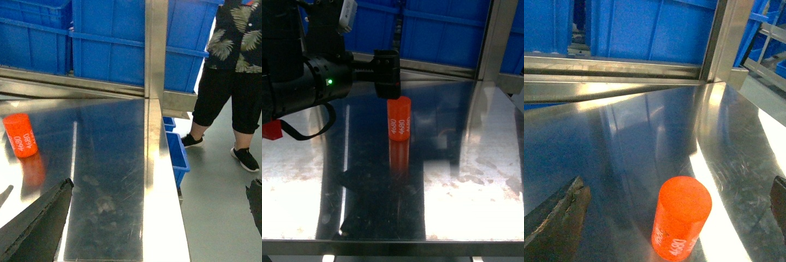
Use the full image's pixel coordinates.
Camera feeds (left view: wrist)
(1) L/R offset to the capacitor located at (21,135) from the tips? Use a full sentence.
Solution: The side-to-side move that centers the gripper on the capacitor located at (21,135) is 25.0 centimetres to the left.
(2) Compute the depth of the capacitor located at (21,135) in camera coordinates. Use a full sentence.
Solution: The distance from the camera to the capacitor located at (21,135) is 43.9 centimetres.
